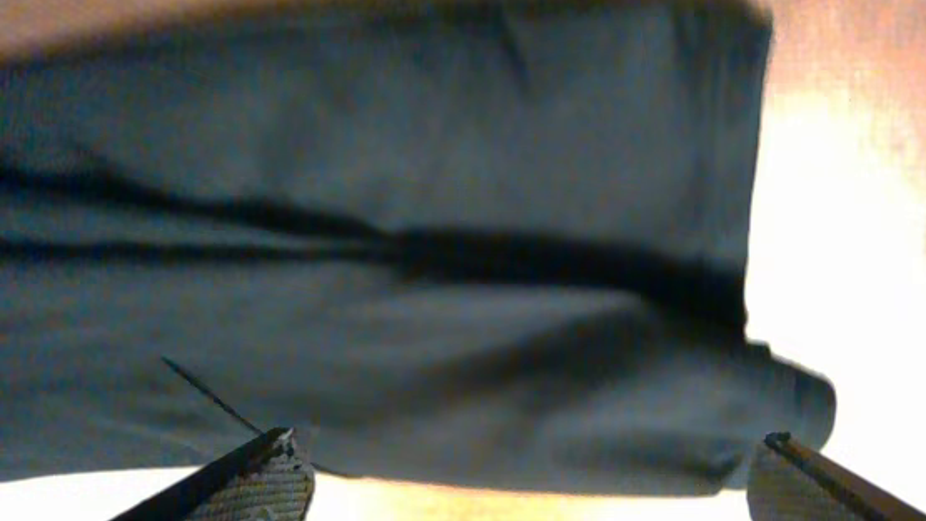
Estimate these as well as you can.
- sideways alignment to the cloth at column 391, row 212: 4.0 cm to the left.
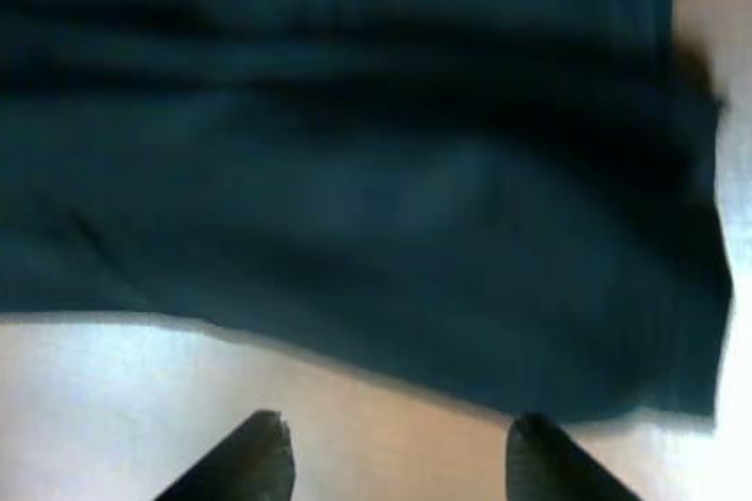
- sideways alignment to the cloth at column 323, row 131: 2.0 cm to the left.
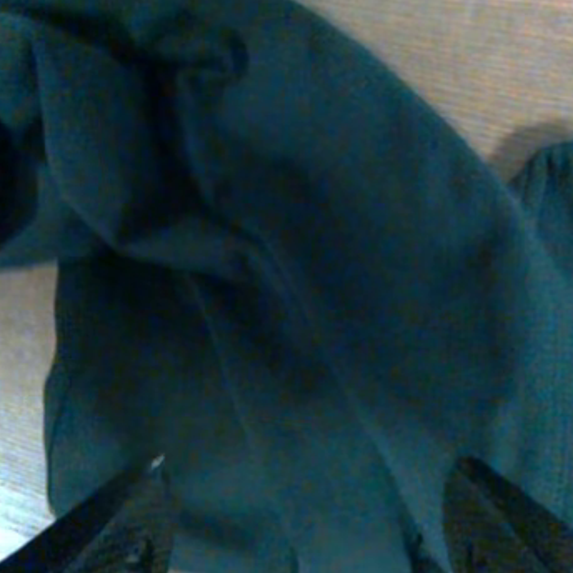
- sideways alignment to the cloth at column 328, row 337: 0.7 cm to the right.
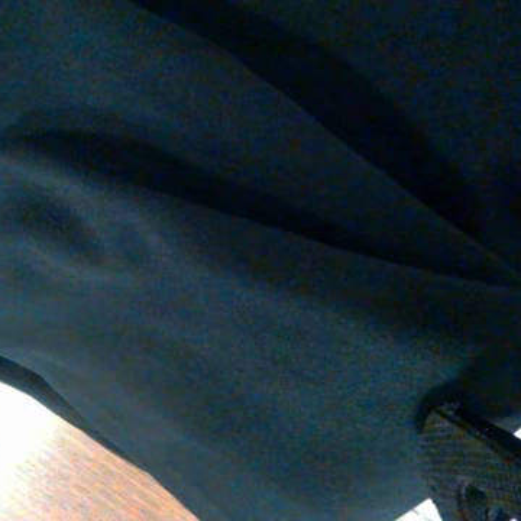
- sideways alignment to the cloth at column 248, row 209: 1.0 cm to the right.
